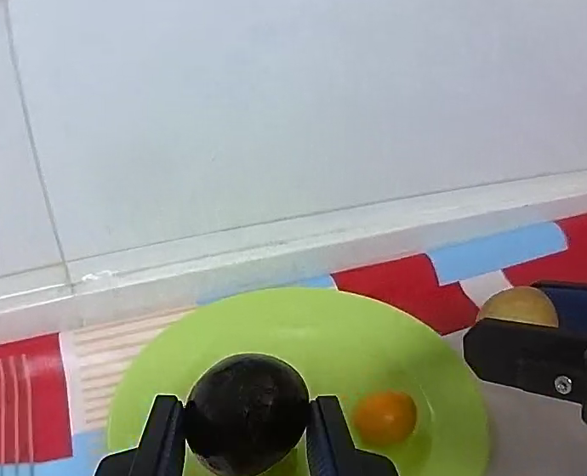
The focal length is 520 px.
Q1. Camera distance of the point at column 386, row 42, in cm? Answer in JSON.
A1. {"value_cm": 33.2}

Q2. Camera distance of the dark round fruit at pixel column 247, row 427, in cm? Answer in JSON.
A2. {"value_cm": 10.5}

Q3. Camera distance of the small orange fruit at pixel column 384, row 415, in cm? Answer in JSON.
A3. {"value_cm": 26.6}

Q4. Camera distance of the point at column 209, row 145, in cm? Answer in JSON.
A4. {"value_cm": 32.7}

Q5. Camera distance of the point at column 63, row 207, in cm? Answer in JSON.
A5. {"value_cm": 31.1}

